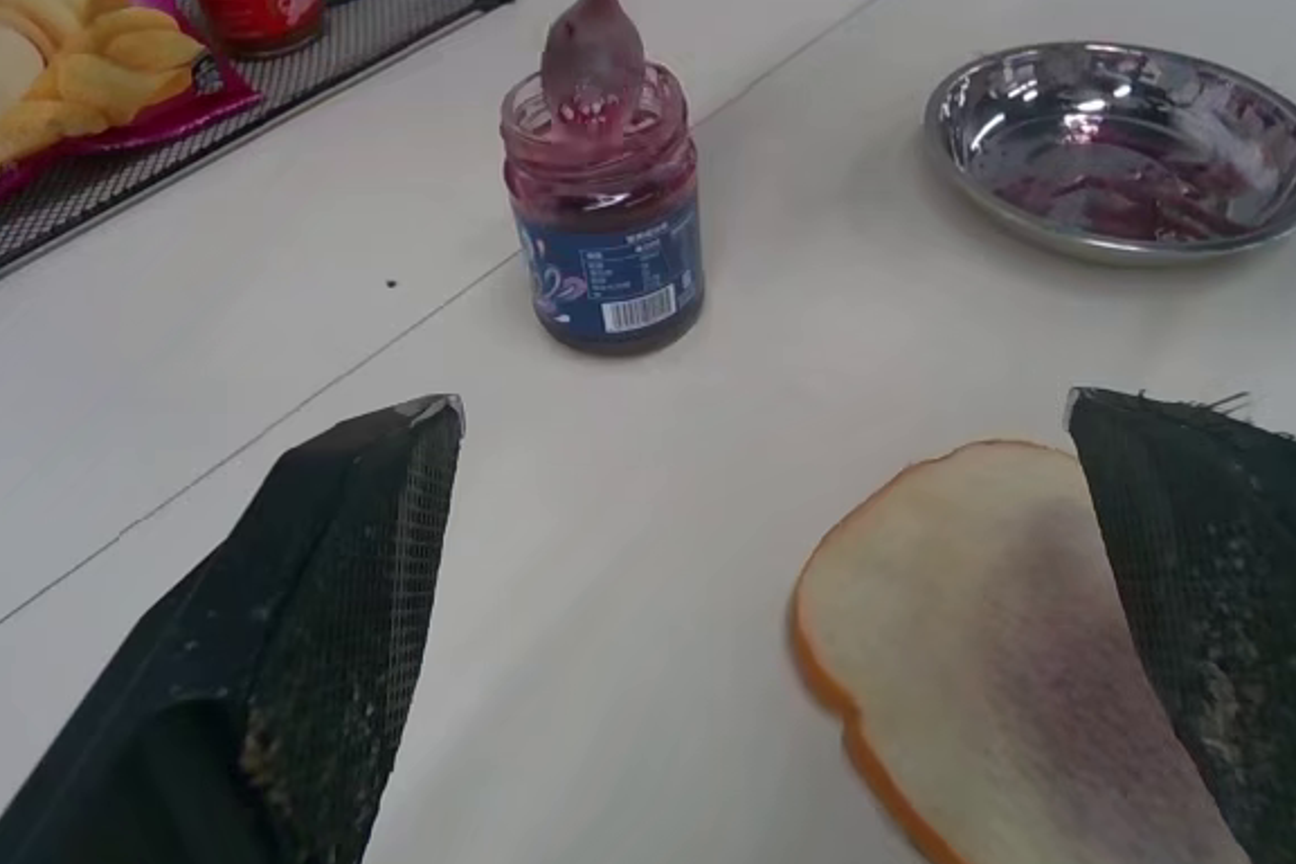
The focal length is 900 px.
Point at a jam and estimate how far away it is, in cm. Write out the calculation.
Location: (608, 217)
Endpoints: (516, 220), (695, 203)
Size in pixels = √((695 - 516)² + (220 - 203)²) = 180 px
Real size ≈ 5.2 cm
Depth = focal length · real size / size in pixels = 900 · 5.2 / 180 = 26.0 cm
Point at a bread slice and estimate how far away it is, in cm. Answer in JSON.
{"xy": [957, 622], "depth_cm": 20.2}
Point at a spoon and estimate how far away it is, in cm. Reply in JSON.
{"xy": [592, 64], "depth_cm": 24.1}
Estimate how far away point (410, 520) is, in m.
0.084
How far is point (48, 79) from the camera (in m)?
0.331
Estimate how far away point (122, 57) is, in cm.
35.2
